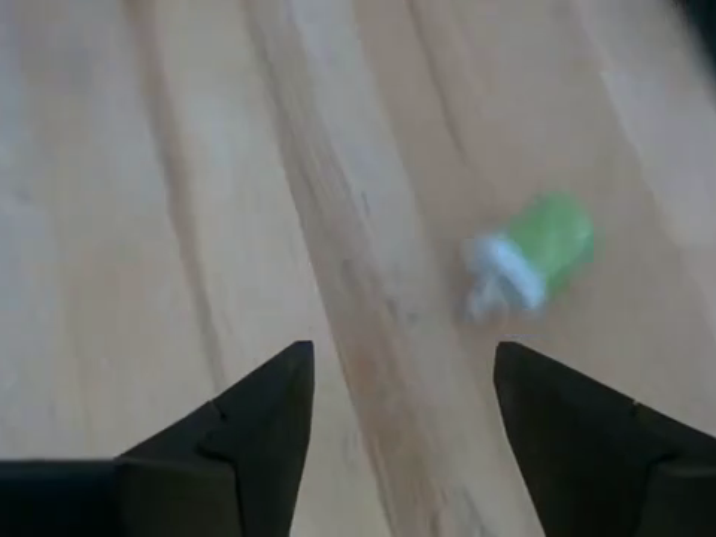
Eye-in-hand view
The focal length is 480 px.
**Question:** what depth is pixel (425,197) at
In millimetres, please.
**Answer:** 196 millimetres

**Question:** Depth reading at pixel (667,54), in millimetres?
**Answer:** 214 millimetres

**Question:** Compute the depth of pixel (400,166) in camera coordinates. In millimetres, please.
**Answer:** 199 millimetres

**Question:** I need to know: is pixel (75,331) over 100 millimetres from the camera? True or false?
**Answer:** True

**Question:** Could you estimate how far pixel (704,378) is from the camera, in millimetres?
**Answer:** 182 millimetres

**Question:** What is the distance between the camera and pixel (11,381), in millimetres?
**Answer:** 177 millimetres

